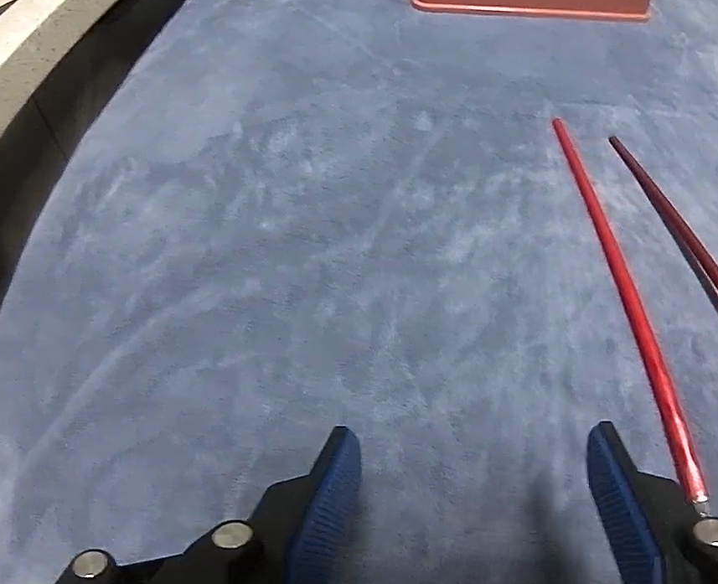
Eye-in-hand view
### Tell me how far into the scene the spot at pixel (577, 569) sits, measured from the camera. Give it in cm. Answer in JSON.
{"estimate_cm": 14.1}

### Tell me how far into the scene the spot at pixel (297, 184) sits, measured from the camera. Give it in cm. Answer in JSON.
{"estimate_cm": 24.7}

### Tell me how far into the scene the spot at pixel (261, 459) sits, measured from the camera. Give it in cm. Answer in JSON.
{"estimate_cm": 17.8}

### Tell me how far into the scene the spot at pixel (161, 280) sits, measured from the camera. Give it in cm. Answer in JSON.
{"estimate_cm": 22.7}

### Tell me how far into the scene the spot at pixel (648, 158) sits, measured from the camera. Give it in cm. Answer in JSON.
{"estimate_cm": 23.2}

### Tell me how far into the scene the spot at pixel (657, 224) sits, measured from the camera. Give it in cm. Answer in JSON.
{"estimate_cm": 20.8}

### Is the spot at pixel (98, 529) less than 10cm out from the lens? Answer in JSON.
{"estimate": false}

